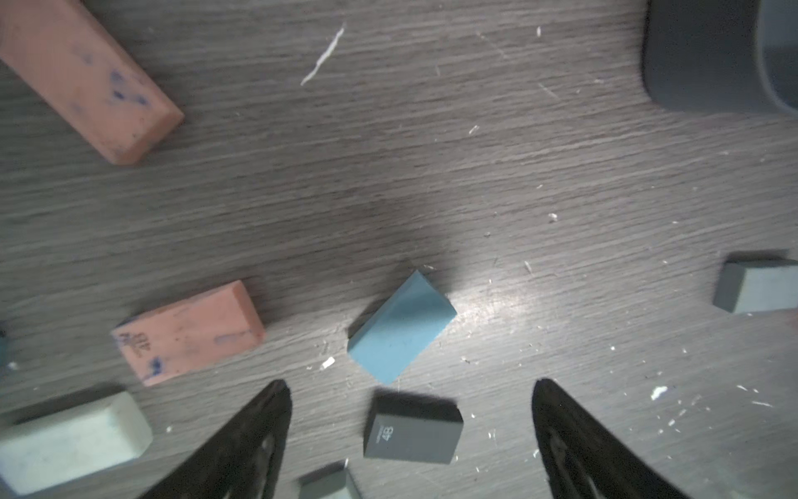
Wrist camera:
Pulling a blind down over this picture from the top, which disappears first: the black eraser at pixel x=412, y=431 or the blue eraser at pixel x=401, y=329? the blue eraser
Switching sharp focus from the long pink eraser at pixel x=86, y=78 to the black eraser at pixel x=412, y=431, should the focus distance move farther or nearer? farther
If you slide a card upward over the picture from the bottom, which of the black eraser at pixel x=412, y=431 or the blue eraser at pixel x=401, y=329 disappears later? the blue eraser
Under the rule 'ignore the black eraser at pixel x=412, y=431 unless it is the farther of it and the long pink eraser at pixel x=86, y=78 from the lens', is the black eraser at pixel x=412, y=431 ignored? no
Which word, left or right, makes 'the long pink eraser at pixel x=86, y=78 is not to the ___ of the gripper' true from the camera's view? right
Reading across the image the way English is read, which one comes earlier, the blue eraser at pixel x=401, y=329 or the long pink eraser at pixel x=86, y=78? the long pink eraser
